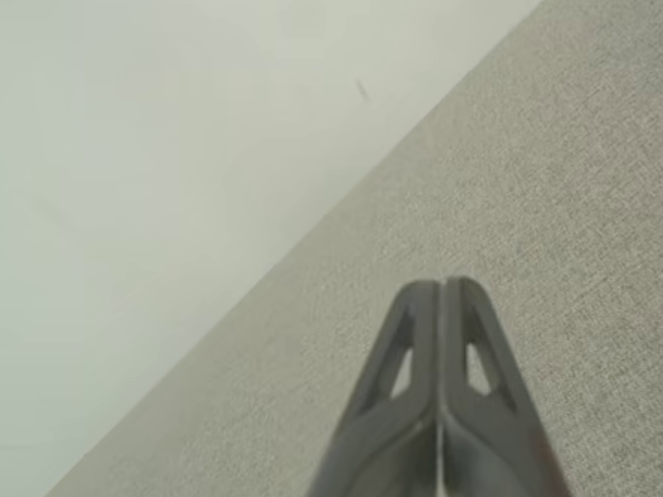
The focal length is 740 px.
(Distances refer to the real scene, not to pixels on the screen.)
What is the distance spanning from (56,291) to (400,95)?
38.3 cm

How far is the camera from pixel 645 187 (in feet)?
0.76

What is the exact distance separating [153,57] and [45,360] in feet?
1.15

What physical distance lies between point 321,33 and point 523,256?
0.39 m

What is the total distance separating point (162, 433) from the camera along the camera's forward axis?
467 mm

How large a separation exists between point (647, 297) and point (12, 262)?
0.66 metres

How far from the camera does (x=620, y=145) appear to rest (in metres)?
0.26

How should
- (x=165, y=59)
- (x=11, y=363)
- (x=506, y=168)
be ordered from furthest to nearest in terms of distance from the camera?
(x=11, y=363) > (x=165, y=59) > (x=506, y=168)

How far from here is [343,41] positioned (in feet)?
1.99

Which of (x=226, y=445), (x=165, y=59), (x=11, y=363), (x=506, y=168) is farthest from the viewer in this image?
(x=11, y=363)

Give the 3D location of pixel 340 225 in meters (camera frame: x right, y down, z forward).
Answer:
(0.006, -0.014, 0.443)

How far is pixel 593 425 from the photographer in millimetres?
195

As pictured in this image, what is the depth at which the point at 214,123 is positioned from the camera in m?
0.65

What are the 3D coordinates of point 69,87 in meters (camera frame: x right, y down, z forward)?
(-0.209, -0.130, 0.647)

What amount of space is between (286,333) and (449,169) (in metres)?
0.12

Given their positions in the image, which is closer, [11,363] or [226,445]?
[226,445]

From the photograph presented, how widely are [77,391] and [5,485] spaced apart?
0.599ft

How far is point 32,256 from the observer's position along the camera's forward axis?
734 mm

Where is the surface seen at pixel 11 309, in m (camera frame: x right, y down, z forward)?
(-0.305, 0.060, 0.766)

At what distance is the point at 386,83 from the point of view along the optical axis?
0.62 metres

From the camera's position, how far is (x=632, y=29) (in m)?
0.30

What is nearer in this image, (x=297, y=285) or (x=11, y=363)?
(x=297, y=285)

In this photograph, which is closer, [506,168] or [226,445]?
[506,168]
